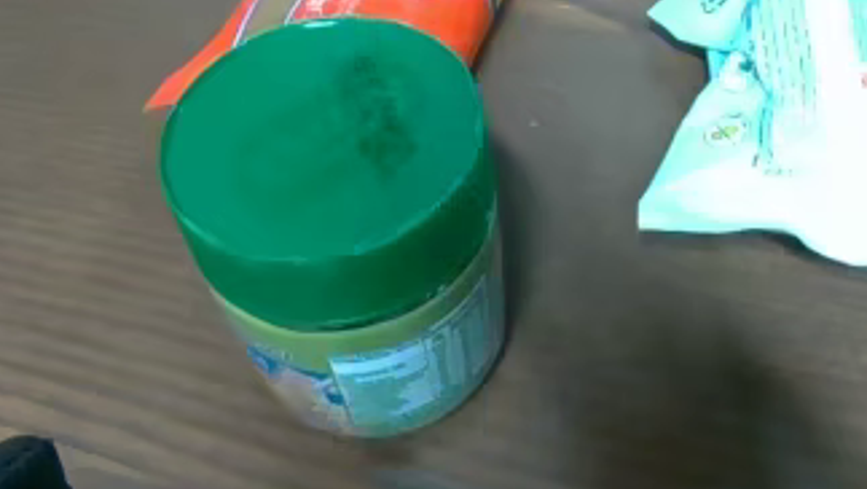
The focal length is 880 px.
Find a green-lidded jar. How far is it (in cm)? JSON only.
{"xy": [326, 143], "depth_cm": 17.1}
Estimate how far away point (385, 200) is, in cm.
16.2
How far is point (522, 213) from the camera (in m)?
0.26
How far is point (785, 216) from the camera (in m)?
0.22
